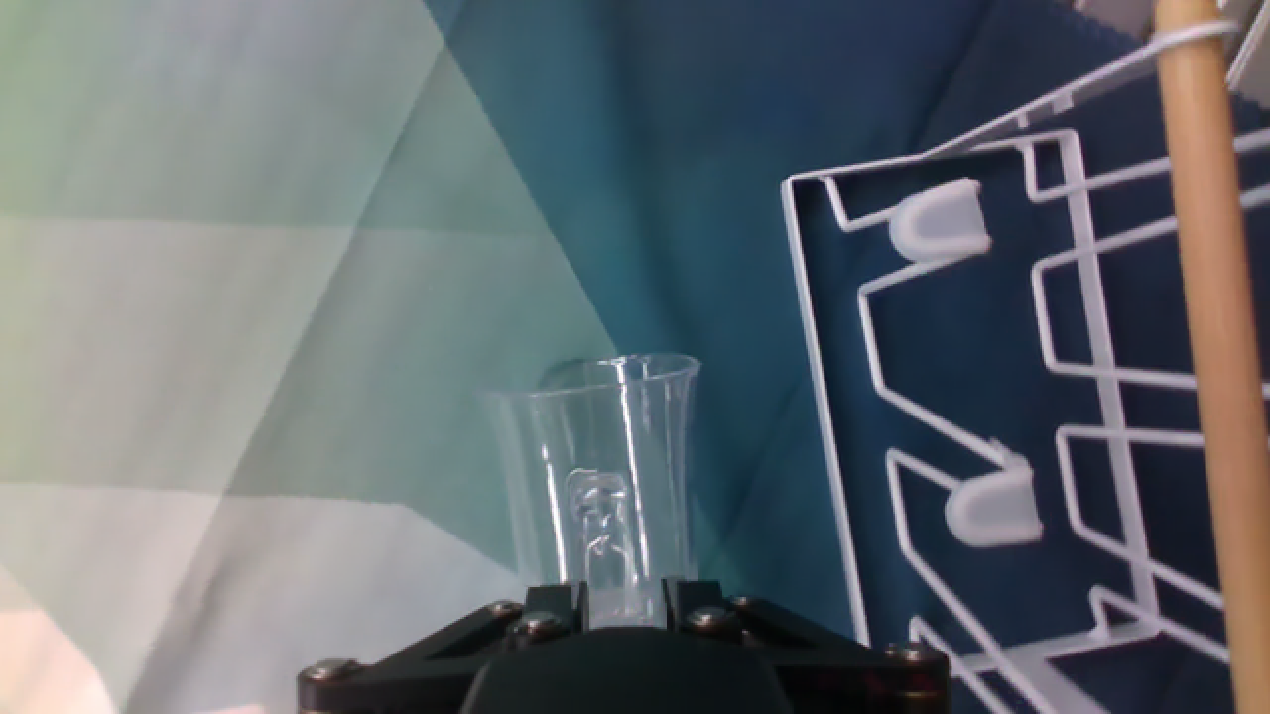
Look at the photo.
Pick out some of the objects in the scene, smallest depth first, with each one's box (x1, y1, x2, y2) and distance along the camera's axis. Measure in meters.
1. wooden stick: [1155, 0, 1270, 714], 0.217 m
2. white wire dish rack: [782, 22, 1236, 712], 0.241 m

